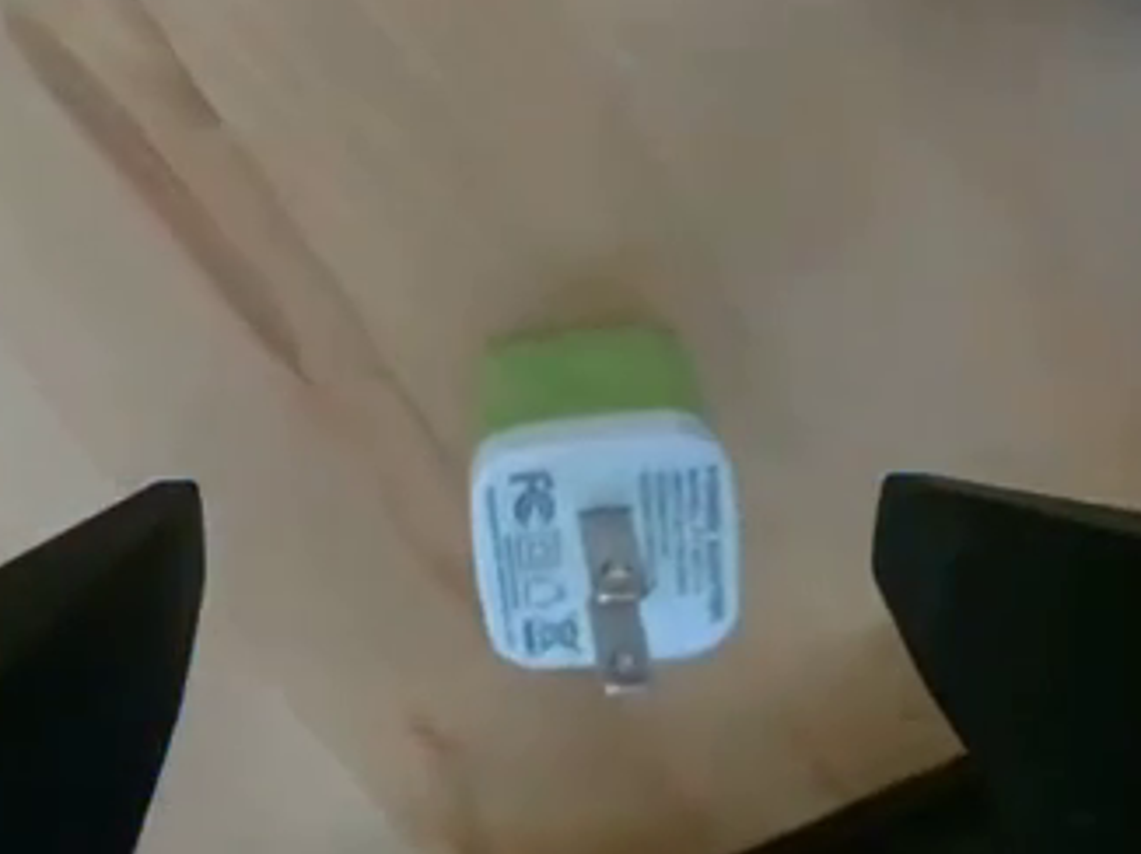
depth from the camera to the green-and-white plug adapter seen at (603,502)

136 millimeters

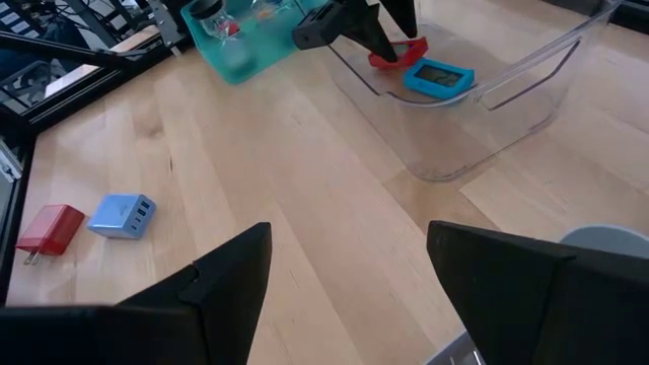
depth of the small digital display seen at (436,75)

344 millimeters

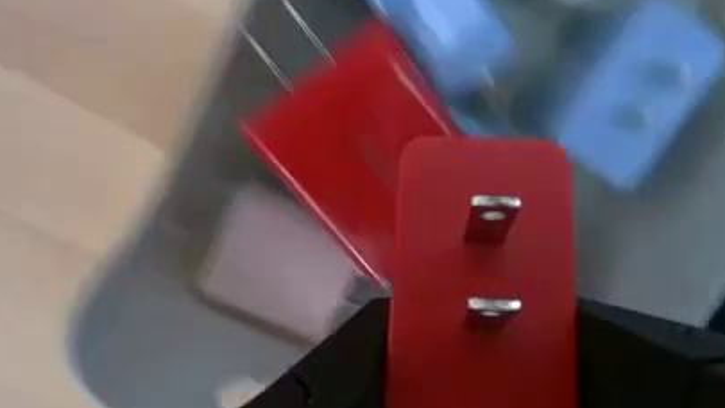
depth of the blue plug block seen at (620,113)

152 millimeters

